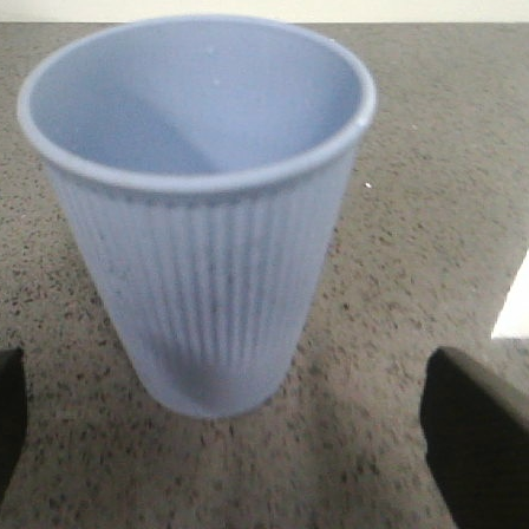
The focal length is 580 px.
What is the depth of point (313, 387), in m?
0.20
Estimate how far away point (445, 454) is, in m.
0.10
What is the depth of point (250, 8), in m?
0.42
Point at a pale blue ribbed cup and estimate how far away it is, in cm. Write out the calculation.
Pixel: (196, 138)
Edge pixels: (158, 18), (301, 329)
Span in pixels = √((301 − 158)² + (329 − 18)²) = 342 px
Physical span ≈ 9.9 cm
Distance from the camera = focal length × physical span / span in pixels = 580 × 9.9 / 342 = 16.8 cm
